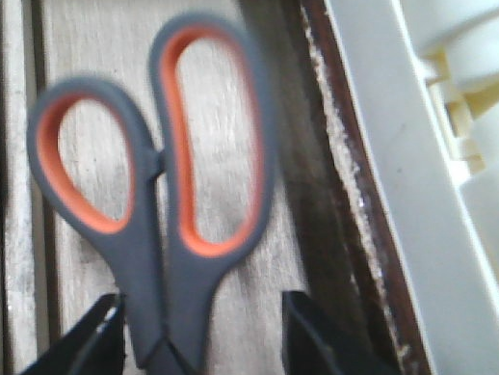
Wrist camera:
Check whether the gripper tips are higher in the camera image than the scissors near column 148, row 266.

No.

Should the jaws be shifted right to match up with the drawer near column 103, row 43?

no

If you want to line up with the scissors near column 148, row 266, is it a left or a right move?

Left.

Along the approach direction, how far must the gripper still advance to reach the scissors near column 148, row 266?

Around 0.015 m to go.

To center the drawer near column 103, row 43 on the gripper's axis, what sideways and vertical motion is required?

Move 0.050 m left and 0.060 m up.

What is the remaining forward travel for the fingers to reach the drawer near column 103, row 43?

Approx. 0.148 m.

